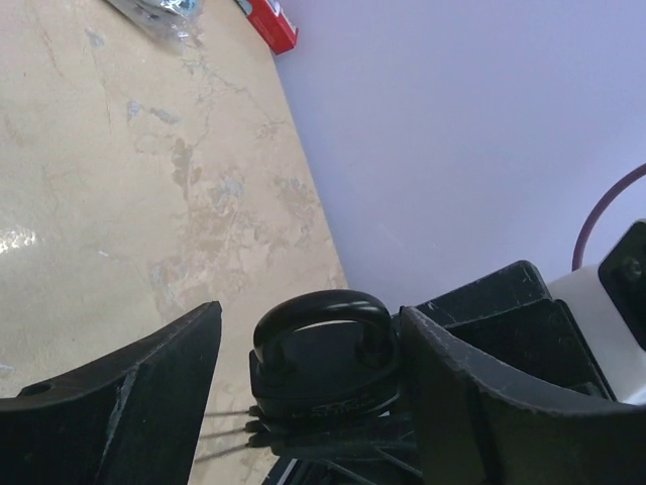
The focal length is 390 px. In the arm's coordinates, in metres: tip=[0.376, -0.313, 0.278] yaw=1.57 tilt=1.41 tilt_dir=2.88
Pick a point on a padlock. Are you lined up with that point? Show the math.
Padlock: pixel (323, 369)
Going straight down, the gripper lands at: (0, 362)
Gap right in the image ≈ -0.002 m
Gap up in the image ≈ -0.022 m
Image right, in the arm's axes = (cos(yaw), sin(yaw)) = (cos(1.57), sin(1.57)) = (0.001, 1.000)
Image up, in the arm's axes = (-sin(yaw), cos(yaw)) = (-1.000, 0.001)
Move = gap right × image right + gap up × image up = -0.002 × (0.001, 1.000) + (-0.022) × (-1.000, 0.001) = (0.022, -0.002) m
Target = tip + move = (0.376, -0.313) + (0.022, -0.002) = (0.398, -0.315) m
Length of the move = √(0.022² + (-0.002)²) = 0.022 m
Lined up (within 0.02 m)? 0.022 ≥ 0.02, so no
